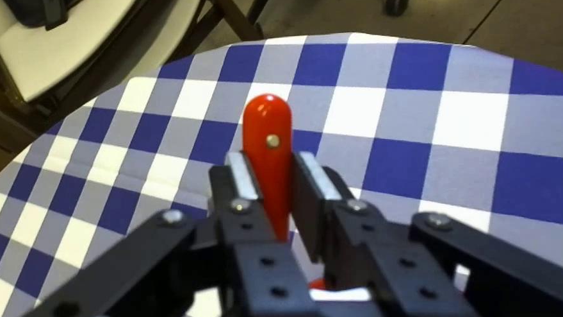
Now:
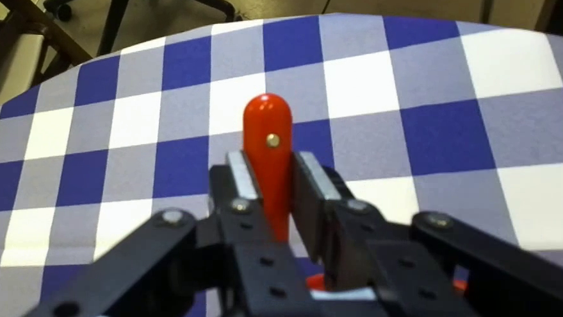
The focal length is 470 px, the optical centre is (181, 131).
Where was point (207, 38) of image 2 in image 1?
[343, 45]
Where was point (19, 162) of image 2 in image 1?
[167, 117]
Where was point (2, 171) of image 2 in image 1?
[153, 121]
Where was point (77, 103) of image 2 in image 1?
[220, 79]
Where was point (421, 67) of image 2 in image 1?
[535, 117]
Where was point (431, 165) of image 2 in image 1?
[512, 207]
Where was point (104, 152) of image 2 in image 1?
[234, 125]
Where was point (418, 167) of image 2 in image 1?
[499, 206]
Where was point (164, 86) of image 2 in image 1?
[295, 81]
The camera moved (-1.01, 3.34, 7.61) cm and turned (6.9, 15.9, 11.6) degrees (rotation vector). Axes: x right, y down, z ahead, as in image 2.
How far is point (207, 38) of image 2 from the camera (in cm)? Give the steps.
Match in image 1: (343, 45)
Lens distortion: small
Corrected for the turn = (343, 45) rotated by (-6.9, -15.9, -11.6) degrees = (192, 89)
Shift in y = 89 - 38 = 51 px
Pixels from centre = 89 - 131 = -42 px
Depth = (focal length * move down - pixels from centre * move ahead) / shift = (470 * 3.34 - (-42) * 7.61) / 51 = (1569.8 - (-319.62)) / 51 = 1889.42 / 51 = 37.0 cm
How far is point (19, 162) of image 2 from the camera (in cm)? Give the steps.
Match in image 1: (167, 117)
Lens distortion: small
Corrected for the turn = (167, 117) rotated by (-6.9, -15.9, -11.6) degrees = (35, 191)
Shift in y = 191 - 162 = 29 px
Pixels from centre = 191 - 131 = 60 px
Depth = (focal length * move down - pixels from centre * move ahead) / shift = (470 * 3.34 - 60 * 7.61) / 29 = (1569.8 - 456.6) / 29 = 1113.2 / 29 = 38.4 cm
